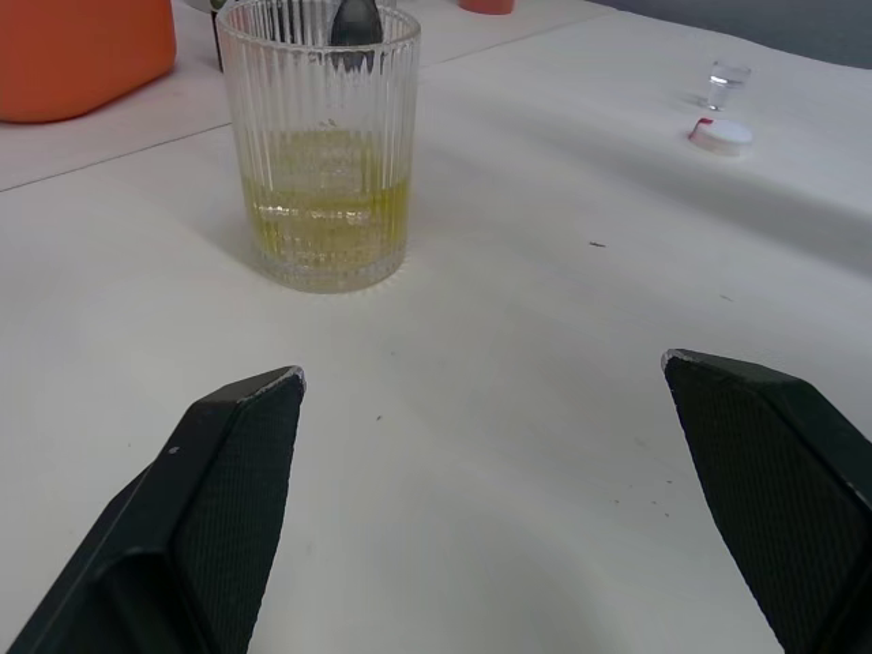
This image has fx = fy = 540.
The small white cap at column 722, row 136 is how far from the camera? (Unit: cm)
35.7
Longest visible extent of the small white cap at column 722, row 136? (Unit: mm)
39
